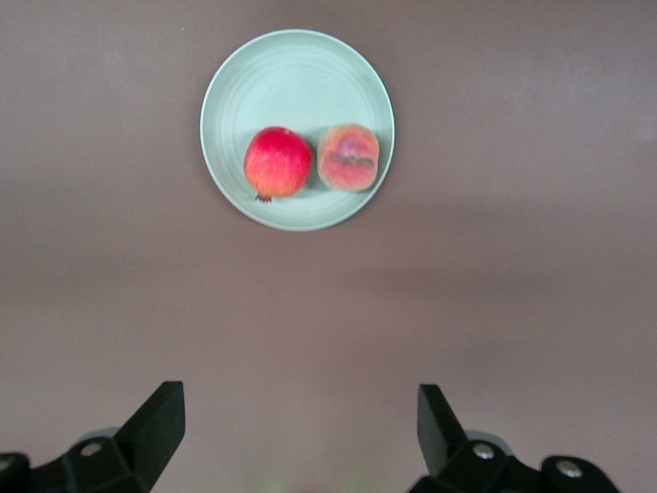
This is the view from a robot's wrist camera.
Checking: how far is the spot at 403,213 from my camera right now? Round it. Seen from the camera, the spot at 403,213 lies at a depth of 52 cm.
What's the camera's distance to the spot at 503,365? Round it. From the viewpoint of this photo, the spot at 503,365 is 60 cm away.
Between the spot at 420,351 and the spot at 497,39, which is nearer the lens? Comparing the spot at 497,39 with the spot at 420,351, the nearer to the camera is the spot at 497,39.
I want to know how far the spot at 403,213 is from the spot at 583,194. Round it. The direct distance between the spot at 403,213 and the spot at 583,194 works out to 24 cm.
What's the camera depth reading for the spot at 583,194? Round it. The camera sees the spot at 583,194 at a depth of 52 cm.
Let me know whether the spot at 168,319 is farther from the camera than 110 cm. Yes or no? No.
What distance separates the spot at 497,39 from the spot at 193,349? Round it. distance from the spot at 497,39 to the spot at 193,349 is roughly 56 cm
